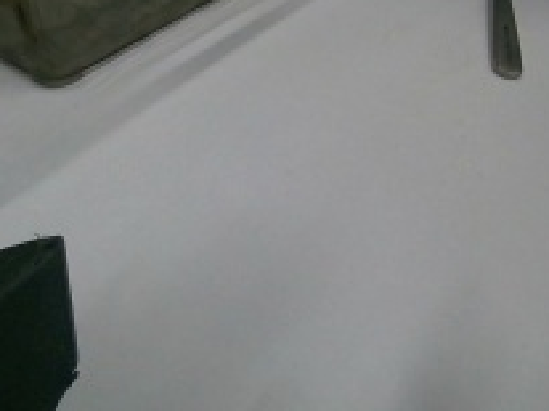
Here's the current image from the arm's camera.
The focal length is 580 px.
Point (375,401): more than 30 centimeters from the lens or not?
No

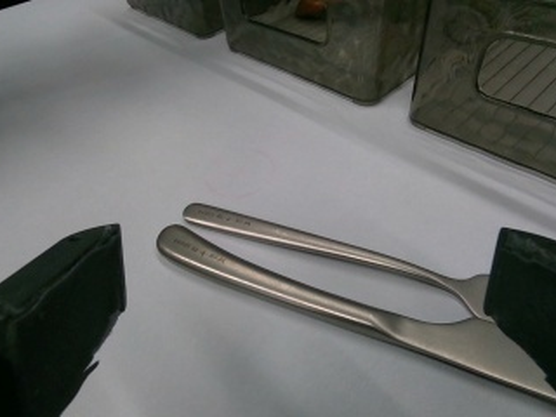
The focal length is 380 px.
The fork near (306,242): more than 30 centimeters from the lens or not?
No

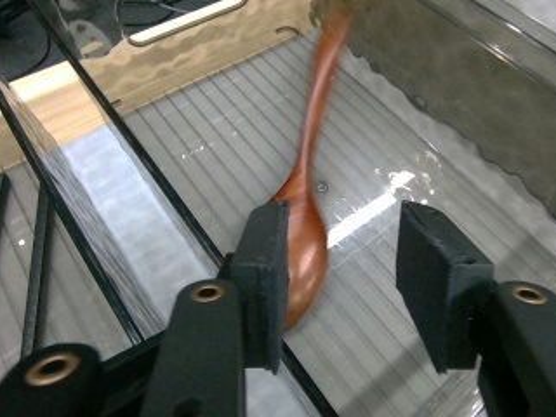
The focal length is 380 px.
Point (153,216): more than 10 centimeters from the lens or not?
Yes

